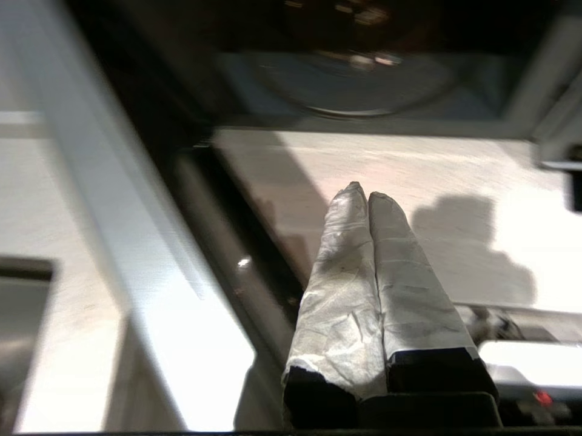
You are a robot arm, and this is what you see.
From the camera, how far is the spot at pixel <508, 183>?

403 millimeters.

Please estimate how far the spot at pixel <253, 213> lies from the spot at pixel <60, 410>.

302 millimeters.

i need the depth for the spot at pixel <253, 213>

462 millimeters.

Need depth of the spot at pixel <527, 285> from the camera.

374 millimeters.

